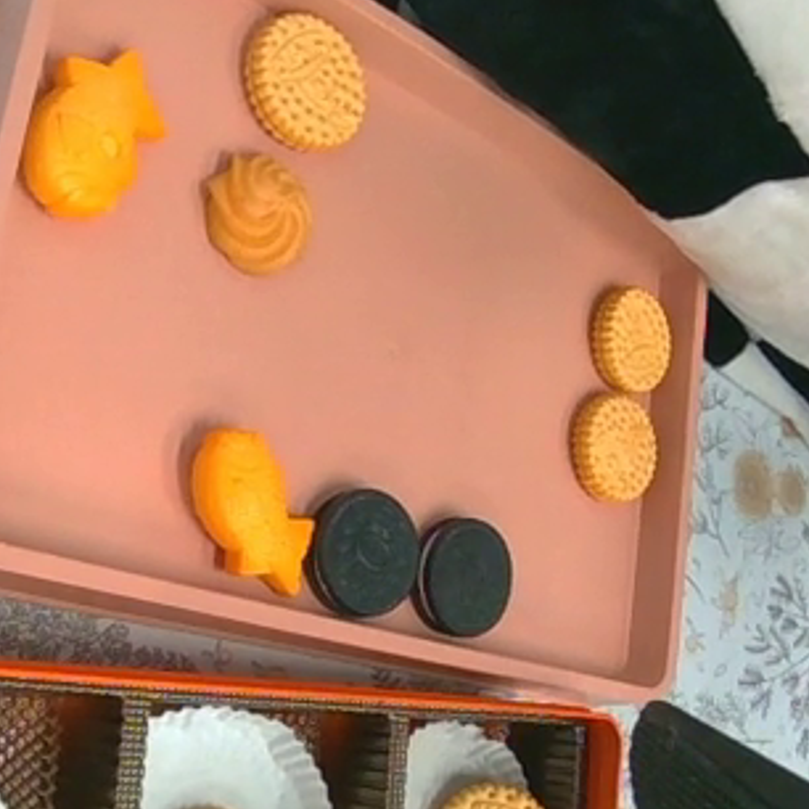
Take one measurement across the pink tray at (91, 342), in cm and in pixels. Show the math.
True size: about 23.2 cm
Opposite edges: (259, 635), (377, 9)
Size in pixels = sqrt((377 - 259)^2 + (635 - 9)^2) = 637 px
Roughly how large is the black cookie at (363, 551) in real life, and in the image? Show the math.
True size: about 4.7 cm
Opposite edges: (352, 618), (375, 490)
Size in pixels = sqrt((375 - 352)^2 + (618 - 490)^2) = 130 px
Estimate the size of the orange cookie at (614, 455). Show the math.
True size: about 4.6 cm
Opposite edges: (614, 395), (614, 500)
Size in pixels = 500 - 395 = 105 px
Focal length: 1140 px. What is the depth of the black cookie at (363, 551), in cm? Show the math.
Depth = focal length * true size / size in pixels = 1140 * 4.7 / 130 = 41.2 cm
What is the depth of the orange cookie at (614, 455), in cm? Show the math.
Depth = focal length * true size / size in pixels = 1140 * 4.6 / 105 = 49.9 cm
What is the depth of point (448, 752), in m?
0.454
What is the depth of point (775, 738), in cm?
62.7
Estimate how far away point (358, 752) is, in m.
0.406
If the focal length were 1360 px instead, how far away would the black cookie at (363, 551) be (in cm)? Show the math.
Depth = focal length * true size / size in pixels = 1360 * 4.7 / 130 = 49.2 cm
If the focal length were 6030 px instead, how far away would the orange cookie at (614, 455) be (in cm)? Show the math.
Depth = focal length * true size / size in pixels = 6030 * 4.6 / 105 = 264.2 cm
